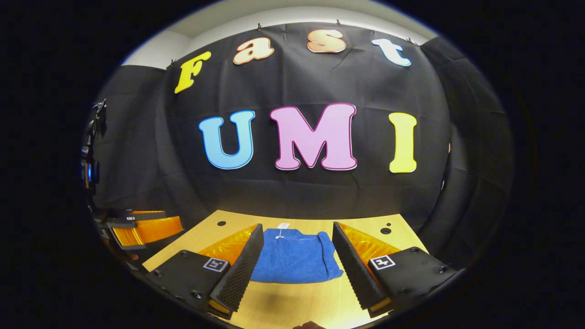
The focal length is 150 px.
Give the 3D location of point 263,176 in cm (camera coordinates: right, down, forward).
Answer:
(-13.8, 4.1, 66.4)

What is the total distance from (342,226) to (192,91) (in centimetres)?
98.0

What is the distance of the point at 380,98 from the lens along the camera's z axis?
1.564 feet

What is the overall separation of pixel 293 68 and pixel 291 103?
0.20 metres

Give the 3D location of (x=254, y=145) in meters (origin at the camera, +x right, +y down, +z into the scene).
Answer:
(-0.174, -0.115, 0.623)

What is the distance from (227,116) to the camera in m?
0.60

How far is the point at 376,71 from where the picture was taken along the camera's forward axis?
1.457 ft

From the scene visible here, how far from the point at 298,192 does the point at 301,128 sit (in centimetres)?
32.1

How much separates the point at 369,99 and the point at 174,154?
110.0cm

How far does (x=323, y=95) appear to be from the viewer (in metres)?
0.51

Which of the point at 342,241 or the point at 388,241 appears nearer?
the point at 342,241

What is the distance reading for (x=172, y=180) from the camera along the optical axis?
26.01 inches

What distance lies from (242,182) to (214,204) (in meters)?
0.32

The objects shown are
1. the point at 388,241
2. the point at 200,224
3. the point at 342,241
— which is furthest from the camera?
the point at 200,224

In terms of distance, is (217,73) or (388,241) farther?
(217,73)

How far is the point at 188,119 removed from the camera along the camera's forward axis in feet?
2.09

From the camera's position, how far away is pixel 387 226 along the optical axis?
1.828ft

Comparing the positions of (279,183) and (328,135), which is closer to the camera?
(328,135)

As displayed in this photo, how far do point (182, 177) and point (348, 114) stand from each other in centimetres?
99.1

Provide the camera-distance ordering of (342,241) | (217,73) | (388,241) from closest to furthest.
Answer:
(342,241)
(388,241)
(217,73)

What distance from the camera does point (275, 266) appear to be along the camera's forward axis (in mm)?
376

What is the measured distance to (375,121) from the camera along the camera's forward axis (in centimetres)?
50.4

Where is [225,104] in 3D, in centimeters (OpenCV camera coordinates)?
(-33.0, -34.9, 58.6)
